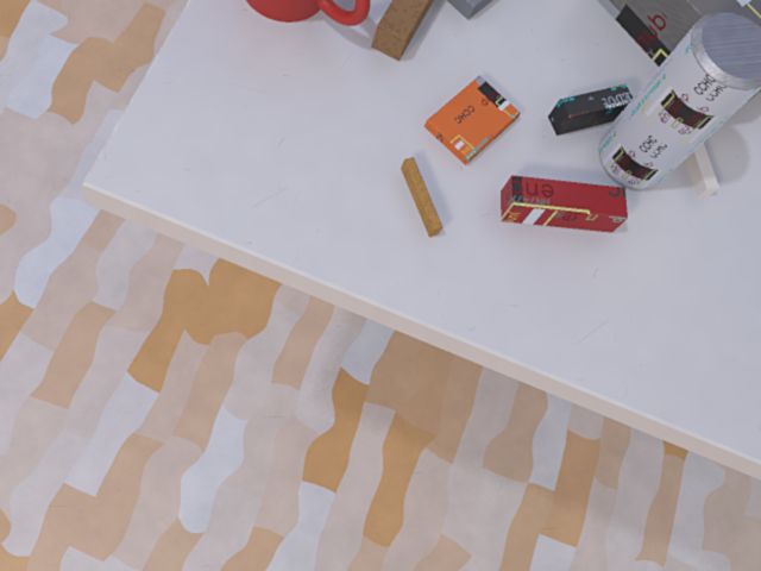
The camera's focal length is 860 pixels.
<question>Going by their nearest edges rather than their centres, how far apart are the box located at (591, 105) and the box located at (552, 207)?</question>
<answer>0.049 meters</answer>
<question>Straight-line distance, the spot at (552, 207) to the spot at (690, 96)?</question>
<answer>0.107 meters</answer>
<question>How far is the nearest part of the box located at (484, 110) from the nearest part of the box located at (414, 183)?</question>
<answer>0.030 meters</answer>
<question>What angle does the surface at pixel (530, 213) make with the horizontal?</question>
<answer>89°</answer>
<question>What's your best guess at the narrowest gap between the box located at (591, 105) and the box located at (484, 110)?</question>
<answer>0.024 meters</answer>
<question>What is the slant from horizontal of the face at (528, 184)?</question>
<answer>0°</answer>
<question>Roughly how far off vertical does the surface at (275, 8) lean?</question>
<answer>4°</answer>
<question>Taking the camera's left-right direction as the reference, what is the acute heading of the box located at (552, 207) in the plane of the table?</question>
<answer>1°</answer>
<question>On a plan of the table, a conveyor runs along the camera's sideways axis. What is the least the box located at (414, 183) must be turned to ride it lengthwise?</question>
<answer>69°</answer>
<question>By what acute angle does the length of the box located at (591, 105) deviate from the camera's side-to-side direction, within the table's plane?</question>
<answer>20°</answer>
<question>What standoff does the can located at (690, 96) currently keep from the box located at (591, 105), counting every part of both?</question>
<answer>0.004 meters</answer>
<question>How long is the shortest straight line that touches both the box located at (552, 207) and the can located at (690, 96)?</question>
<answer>0.016 meters</answer>
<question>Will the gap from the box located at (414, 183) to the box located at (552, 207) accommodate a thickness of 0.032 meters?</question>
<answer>Yes</answer>
